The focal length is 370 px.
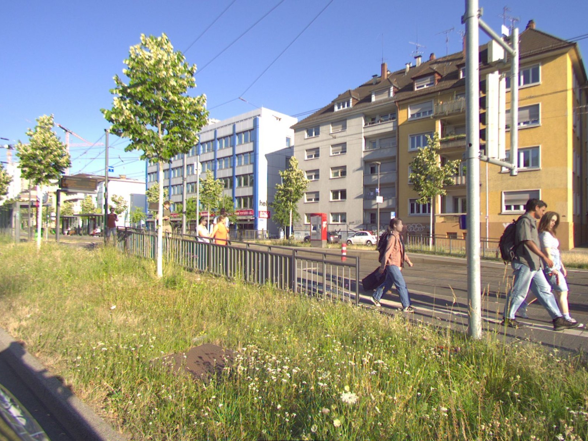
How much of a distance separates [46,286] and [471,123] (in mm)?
8862

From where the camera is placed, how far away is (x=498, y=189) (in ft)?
99.4

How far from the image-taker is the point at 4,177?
21.7 metres

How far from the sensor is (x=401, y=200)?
3891 centimetres

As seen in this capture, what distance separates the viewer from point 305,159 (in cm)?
4856

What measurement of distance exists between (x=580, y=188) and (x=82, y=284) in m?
40.0

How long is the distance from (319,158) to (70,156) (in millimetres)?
34206

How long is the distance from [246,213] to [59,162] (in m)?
41.0

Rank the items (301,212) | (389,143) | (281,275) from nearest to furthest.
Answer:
1. (281,275)
2. (389,143)
3. (301,212)

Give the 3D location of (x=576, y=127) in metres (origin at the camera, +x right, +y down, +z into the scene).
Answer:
(24.75, -7.89, 31.77)

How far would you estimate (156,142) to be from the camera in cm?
763

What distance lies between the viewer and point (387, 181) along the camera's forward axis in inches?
1580

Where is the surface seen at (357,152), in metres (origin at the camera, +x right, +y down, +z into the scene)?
(7.46, -7.70, 42.72)

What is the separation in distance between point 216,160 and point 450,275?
55014 mm

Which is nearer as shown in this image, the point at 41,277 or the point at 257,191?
the point at 41,277

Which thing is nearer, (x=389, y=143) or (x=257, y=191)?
(x=389, y=143)

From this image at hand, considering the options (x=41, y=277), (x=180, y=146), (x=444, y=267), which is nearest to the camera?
(x=180, y=146)

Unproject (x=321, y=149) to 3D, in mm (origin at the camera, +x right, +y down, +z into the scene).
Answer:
(3529, -8795, 46432)

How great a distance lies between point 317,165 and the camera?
154 ft

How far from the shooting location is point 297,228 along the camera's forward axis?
4898 centimetres

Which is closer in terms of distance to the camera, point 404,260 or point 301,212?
point 404,260

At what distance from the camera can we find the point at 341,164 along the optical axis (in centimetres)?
4432

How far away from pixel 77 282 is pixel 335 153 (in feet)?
129
